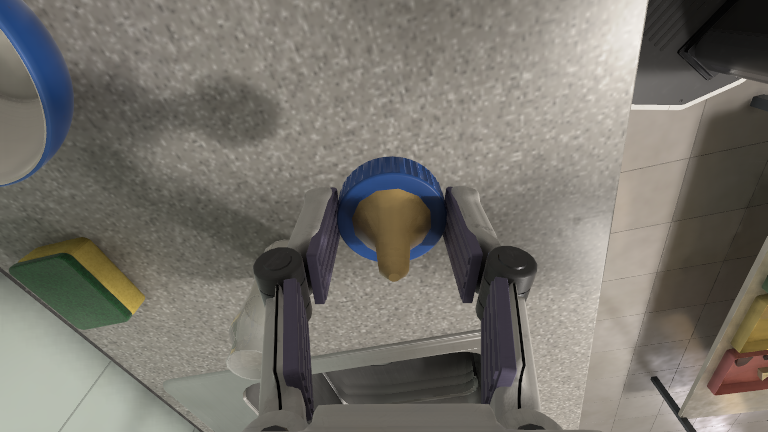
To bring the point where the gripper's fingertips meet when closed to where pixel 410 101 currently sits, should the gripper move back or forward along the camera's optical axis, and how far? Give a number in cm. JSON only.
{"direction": "forward", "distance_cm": 11.7}

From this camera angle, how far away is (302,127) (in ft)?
0.865

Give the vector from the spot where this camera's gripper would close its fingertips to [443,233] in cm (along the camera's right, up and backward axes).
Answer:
(2.3, -0.3, -1.0)

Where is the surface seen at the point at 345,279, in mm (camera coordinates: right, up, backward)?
(-42, -69, -359)

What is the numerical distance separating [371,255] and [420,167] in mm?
45

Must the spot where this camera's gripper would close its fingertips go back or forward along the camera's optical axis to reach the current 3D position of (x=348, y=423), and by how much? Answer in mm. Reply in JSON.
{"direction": "back", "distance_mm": 81}

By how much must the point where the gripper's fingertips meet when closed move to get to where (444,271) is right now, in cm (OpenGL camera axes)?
(6.2, -5.5, -21.7)

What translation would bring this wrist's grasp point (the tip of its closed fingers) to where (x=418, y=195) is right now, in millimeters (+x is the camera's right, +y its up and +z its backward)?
(11, 13, 4)

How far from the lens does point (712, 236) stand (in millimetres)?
1486

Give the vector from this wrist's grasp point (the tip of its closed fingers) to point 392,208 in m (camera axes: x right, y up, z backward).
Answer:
(0.000, 0.008, 0.009)

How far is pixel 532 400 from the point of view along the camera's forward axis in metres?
0.074

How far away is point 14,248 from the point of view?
0.332m

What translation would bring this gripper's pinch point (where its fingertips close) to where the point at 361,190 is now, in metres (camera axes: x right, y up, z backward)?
(-0.012, 0.015, 0.006)

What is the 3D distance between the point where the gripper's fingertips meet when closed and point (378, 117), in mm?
149

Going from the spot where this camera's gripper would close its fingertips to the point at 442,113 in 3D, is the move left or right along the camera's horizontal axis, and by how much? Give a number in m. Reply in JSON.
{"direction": "right", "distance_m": 0.043}

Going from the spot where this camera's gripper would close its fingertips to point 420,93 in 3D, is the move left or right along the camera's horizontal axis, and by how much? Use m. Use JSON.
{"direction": "right", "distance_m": 0.024}

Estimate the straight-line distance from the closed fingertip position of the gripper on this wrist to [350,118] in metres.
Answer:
0.151

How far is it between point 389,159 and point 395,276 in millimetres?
51

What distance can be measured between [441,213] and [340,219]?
0.042 m

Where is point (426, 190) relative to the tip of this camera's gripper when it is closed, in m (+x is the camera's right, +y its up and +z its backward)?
(0.014, 0.015, 0.006)
